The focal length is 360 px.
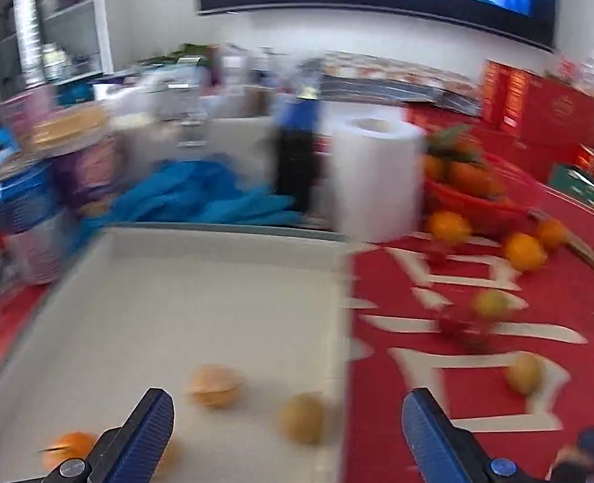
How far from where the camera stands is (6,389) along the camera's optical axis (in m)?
0.157

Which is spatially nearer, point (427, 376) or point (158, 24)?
point (427, 376)

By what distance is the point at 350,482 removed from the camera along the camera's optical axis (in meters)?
0.149

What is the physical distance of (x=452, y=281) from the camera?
0.914 feet

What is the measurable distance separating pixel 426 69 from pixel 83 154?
179.0 centimetres

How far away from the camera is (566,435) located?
0.509ft

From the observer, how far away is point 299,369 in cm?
20.7

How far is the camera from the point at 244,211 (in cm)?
30.8

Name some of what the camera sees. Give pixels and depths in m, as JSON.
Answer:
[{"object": "tray", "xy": [202, 310], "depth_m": 0.247}, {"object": "orange", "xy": [72, 445], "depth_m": 0.129}, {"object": "small brownish round fruit", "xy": [303, 418], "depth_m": 0.158}, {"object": "white paper roll", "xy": [375, 177], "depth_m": 0.288}, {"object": "husked fruit", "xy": [214, 385], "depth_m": 0.174}, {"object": "red basket", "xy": [472, 200], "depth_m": 0.291}]

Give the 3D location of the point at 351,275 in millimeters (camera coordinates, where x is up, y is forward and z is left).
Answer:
(-27, 282, -43)

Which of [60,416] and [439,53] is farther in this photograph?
[439,53]

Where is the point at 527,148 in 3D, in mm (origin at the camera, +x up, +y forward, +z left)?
(426, 1259, -959)

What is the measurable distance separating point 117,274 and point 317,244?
0.170 meters

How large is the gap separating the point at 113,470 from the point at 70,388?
167mm

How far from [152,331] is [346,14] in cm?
188.2

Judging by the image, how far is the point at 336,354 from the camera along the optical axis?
19.5 centimetres

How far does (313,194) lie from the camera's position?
343 millimetres

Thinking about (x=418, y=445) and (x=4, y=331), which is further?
(x=4, y=331)
